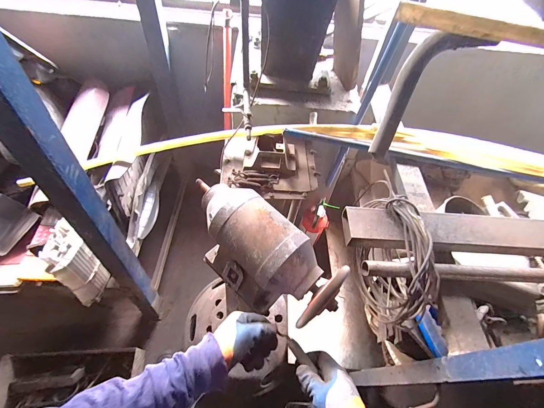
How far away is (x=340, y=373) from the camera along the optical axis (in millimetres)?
420

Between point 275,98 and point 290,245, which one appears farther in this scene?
point 275,98

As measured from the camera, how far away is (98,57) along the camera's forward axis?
135.9 cm

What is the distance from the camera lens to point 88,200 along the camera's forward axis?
74.5 centimetres

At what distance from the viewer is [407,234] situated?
72.2cm

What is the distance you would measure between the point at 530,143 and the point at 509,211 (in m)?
0.37

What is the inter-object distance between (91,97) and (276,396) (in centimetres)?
161.4

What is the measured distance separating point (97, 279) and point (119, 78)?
0.95 meters

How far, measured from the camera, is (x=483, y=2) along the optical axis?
0.63 m

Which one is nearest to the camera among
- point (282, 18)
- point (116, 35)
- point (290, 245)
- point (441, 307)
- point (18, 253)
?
point (290, 245)

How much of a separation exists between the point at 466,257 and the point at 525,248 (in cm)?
51.9

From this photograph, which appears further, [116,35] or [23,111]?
[116,35]

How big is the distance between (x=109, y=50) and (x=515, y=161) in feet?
5.87

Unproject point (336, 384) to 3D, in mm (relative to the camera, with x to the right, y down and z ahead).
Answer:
(94, 261, 405)

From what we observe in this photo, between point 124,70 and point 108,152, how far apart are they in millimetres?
417

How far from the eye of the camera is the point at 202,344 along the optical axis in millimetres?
430

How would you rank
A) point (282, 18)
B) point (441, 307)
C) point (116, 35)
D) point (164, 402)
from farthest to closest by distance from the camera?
point (116, 35)
point (282, 18)
point (441, 307)
point (164, 402)

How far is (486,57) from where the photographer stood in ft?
4.16

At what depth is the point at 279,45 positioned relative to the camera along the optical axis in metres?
0.89

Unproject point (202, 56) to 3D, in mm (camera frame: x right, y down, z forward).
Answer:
(-363, -769, 1461)

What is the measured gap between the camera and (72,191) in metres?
0.67

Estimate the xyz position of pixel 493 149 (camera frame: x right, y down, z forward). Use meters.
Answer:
(0.811, -0.201, 1.024)

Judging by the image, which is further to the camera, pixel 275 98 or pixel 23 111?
pixel 275 98
